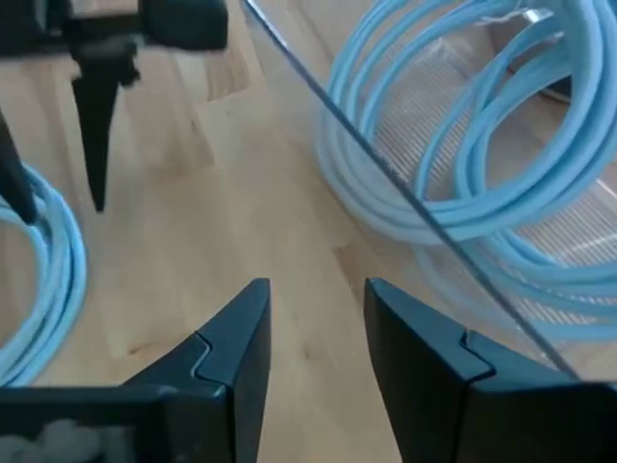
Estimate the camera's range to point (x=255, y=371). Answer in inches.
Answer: 3.0 inches.
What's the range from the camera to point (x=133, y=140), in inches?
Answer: 10.5 inches.
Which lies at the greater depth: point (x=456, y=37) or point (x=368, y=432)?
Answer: Point (x=456, y=37).
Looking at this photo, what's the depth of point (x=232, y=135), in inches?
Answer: 10.5 inches.
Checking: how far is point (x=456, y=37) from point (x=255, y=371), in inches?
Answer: 11.4 inches.
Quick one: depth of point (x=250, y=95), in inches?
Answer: 11.0 inches.
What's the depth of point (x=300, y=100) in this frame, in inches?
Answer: 10.8 inches.
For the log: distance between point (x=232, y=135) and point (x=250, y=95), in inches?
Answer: 1.3 inches.
